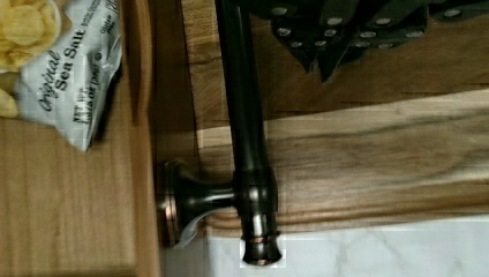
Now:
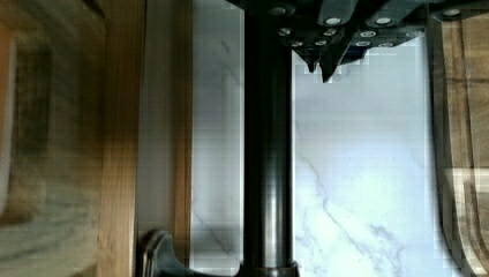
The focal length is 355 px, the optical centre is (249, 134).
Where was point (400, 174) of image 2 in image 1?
hidden
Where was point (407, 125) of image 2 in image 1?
hidden
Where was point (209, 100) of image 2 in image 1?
hidden
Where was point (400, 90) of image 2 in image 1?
hidden
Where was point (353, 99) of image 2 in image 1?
hidden
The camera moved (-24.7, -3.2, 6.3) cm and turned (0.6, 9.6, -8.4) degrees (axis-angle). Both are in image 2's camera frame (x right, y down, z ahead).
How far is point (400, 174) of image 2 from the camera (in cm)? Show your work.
Match in image 1: hidden, so can't triangulate
Depth by eye ≈ 23.4 cm
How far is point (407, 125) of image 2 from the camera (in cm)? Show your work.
Match in image 1: hidden, so can't triangulate
Depth by eye ≈ 23.8 cm
